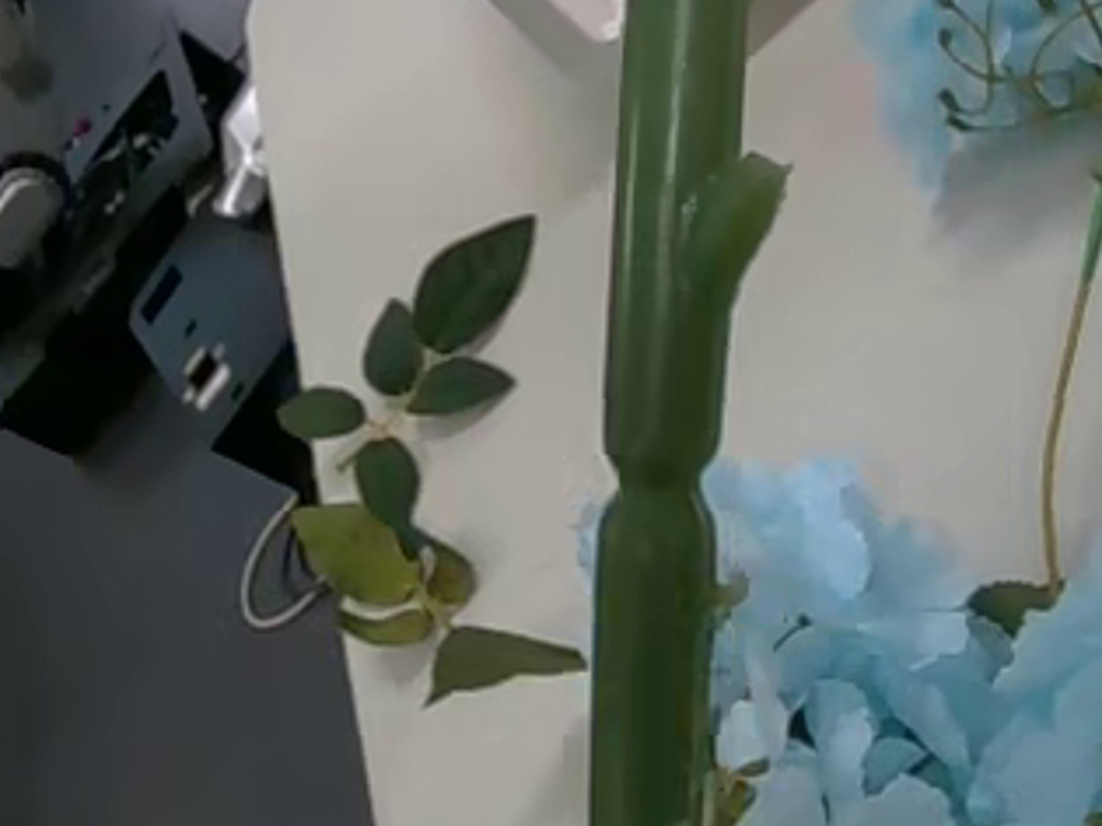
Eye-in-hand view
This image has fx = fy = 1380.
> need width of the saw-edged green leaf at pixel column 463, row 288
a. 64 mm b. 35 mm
a.
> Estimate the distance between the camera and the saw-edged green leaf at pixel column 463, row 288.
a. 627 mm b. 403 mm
a.
